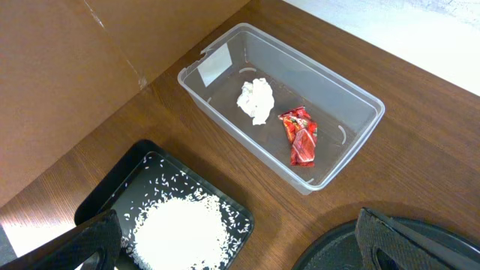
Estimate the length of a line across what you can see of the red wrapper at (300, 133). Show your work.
True span ~ 11.1 cm
Edge pixels: (294, 109), (309, 166)
Apparent span = sqrt((309 - 294)**2 + (166 - 109)**2) = 59 px
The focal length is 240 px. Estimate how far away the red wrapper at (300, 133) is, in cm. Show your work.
Distance from the camera = focal length * true span / apparent span = 240 * 11.1 / 59 = 45.2 cm
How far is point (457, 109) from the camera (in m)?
0.459
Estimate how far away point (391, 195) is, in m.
0.405
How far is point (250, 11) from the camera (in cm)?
64.3
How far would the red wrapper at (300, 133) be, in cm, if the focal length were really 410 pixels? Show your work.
Distance from the camera = focal length * true span / apparent span = 410 * 11.1 / 59 = 77.1 cm
